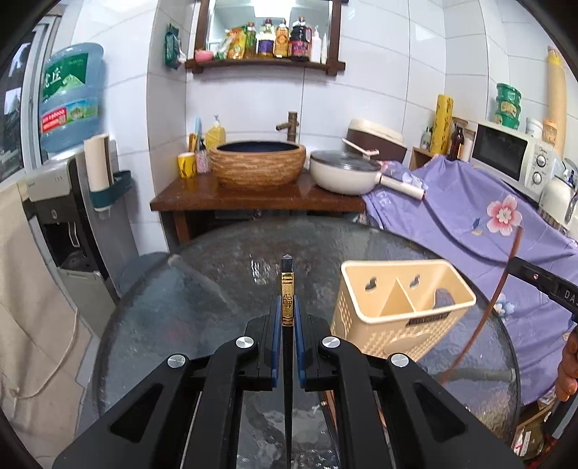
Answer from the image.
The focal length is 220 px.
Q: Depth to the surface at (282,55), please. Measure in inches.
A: 29.2
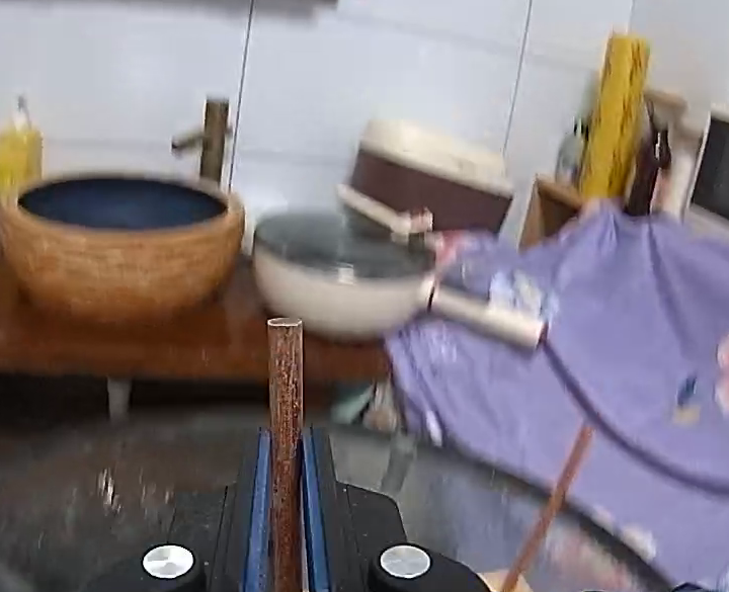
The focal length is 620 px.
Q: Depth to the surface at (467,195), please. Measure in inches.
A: 43.1
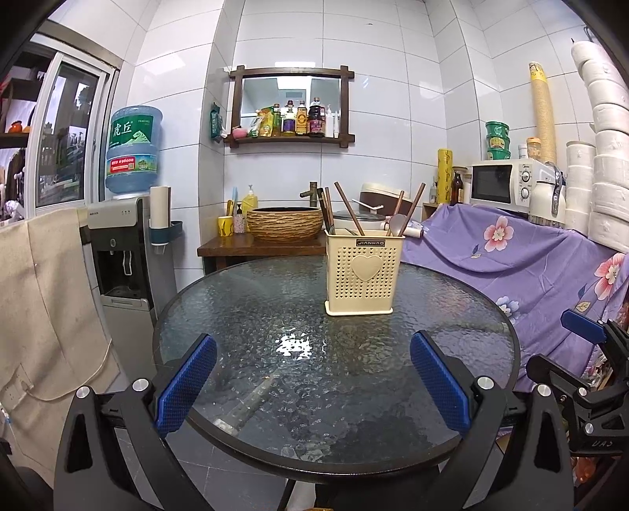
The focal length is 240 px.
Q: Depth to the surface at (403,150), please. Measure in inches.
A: 54.3
